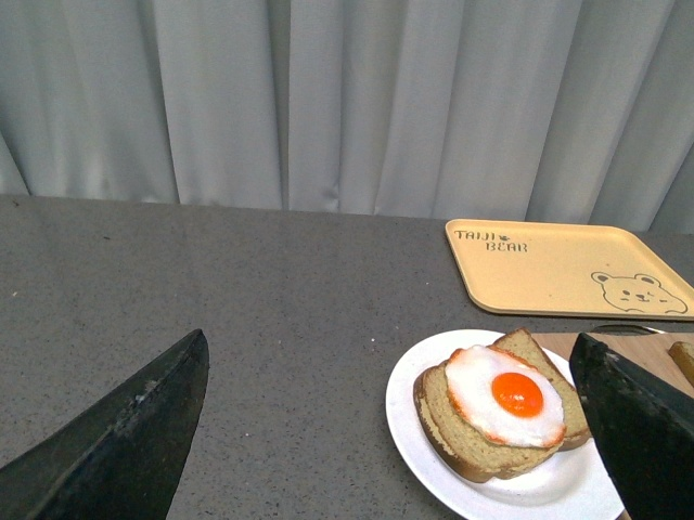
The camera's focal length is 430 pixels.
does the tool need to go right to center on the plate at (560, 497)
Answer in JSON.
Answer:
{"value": true}
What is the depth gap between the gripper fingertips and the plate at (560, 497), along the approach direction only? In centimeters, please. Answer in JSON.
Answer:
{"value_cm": 11.4}
